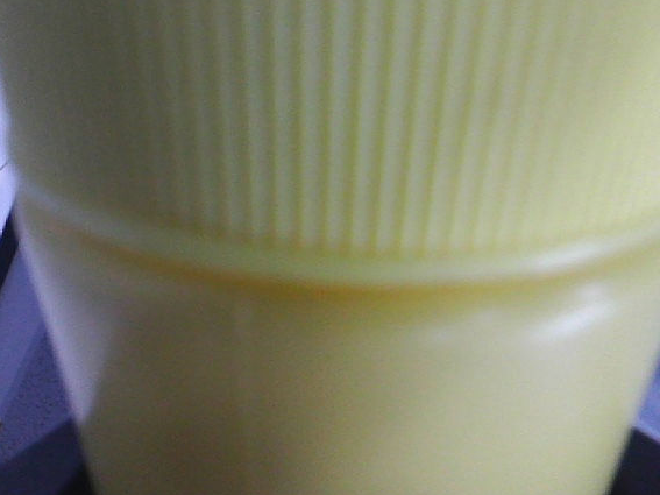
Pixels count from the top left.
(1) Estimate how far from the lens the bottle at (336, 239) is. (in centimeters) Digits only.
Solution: 5.5
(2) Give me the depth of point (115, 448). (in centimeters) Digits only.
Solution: 6.1
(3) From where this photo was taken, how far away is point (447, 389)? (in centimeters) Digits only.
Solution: 6.3
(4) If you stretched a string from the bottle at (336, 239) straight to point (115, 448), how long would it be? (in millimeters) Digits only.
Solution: 32
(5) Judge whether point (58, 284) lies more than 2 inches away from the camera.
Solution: yes
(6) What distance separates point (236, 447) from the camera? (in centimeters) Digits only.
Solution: 6.4
